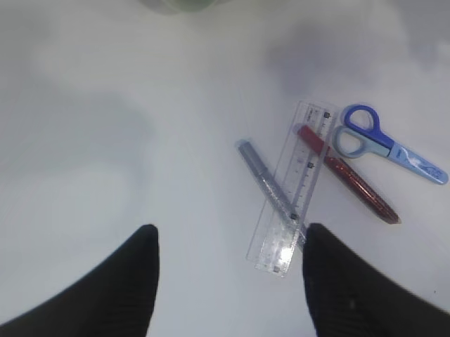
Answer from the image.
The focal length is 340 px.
Measure the sideways offset of the ruler at 291,185 from the jaws. I need it in cm. Answer in JSON. Positive means right.
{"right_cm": 5.9}
Along the line the hand is pointing, how far ahead of the fingertips does the ruler at 291,185 lie, in cm? Answer in JSON.
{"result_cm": 19.5}
